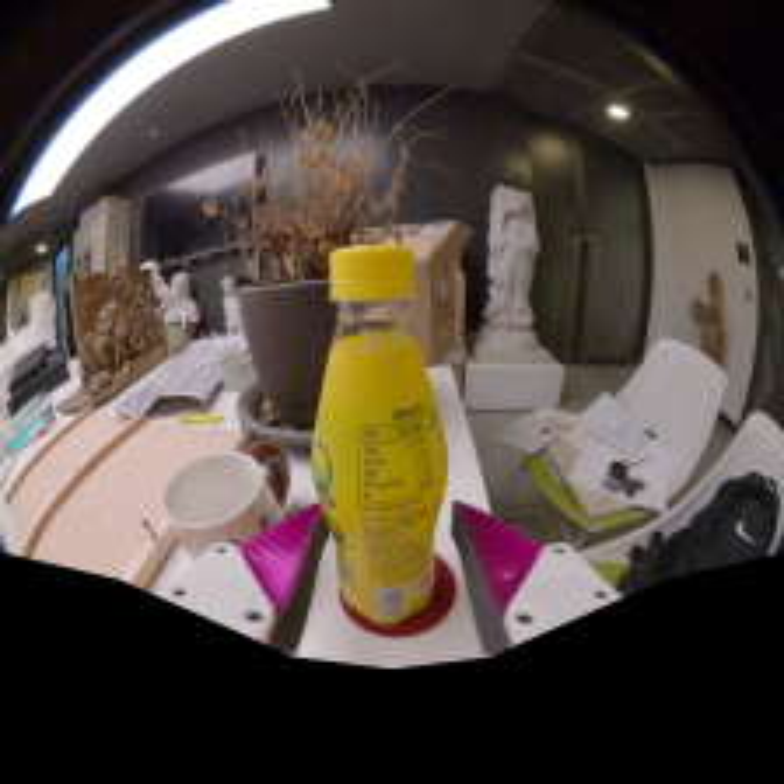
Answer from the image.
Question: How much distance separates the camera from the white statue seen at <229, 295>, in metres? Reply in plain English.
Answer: The camera is 2.164 m from the white statue seen at <229, 295>.

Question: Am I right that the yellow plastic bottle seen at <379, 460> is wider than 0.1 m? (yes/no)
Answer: no

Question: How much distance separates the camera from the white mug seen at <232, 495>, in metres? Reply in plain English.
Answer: About 0.227 m.

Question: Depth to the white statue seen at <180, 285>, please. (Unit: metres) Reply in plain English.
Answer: Roughly 2.169 m.

